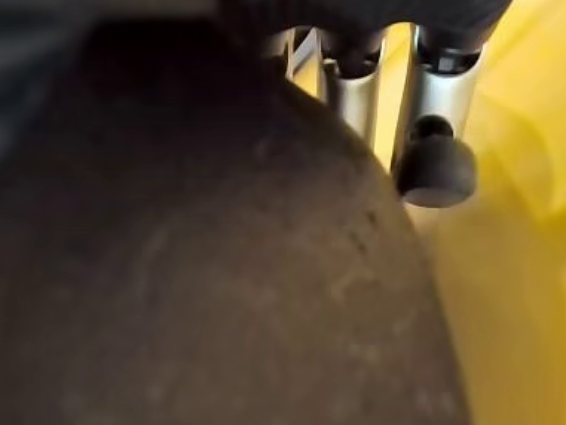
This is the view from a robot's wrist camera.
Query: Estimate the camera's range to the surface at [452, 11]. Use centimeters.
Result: 7.7
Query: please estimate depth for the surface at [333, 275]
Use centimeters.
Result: 5.9
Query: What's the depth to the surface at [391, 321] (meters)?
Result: 0.061
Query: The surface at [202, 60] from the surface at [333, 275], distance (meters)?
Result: 0.034
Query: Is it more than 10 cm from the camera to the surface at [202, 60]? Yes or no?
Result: no
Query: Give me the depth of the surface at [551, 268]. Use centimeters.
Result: 12.6
